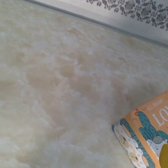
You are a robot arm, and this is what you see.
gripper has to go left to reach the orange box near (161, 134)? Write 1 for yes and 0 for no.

0

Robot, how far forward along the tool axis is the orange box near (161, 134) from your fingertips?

15.8 centimetres.

